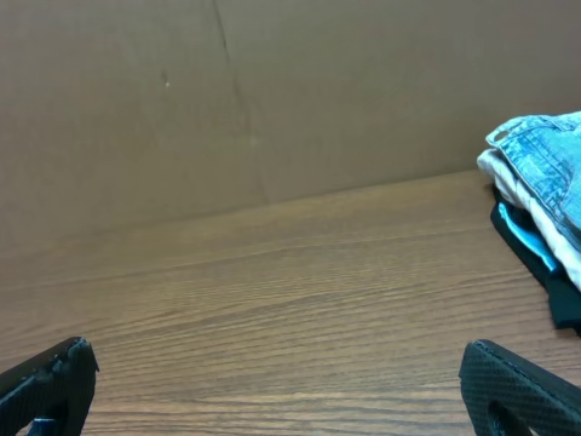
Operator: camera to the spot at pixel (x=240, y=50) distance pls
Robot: Its depth is about 533 mm.
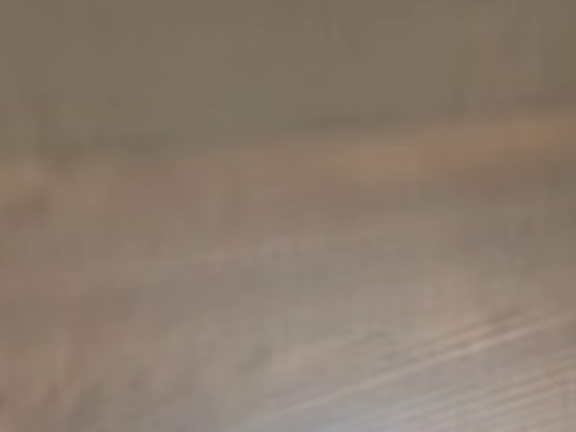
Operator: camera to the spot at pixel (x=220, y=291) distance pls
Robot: Its depth is about 541 mm.
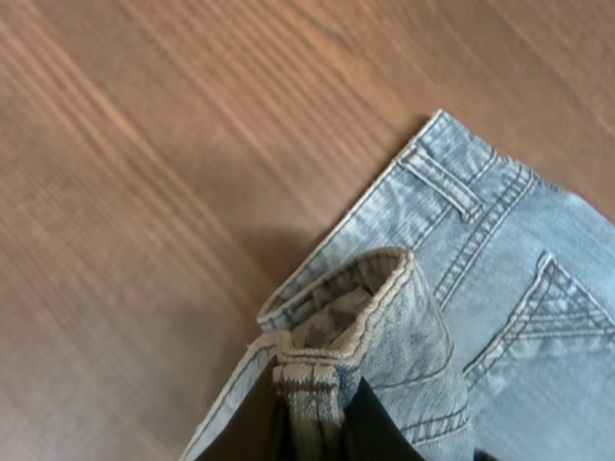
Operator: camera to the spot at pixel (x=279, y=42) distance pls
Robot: Its depth is about 234 mm.
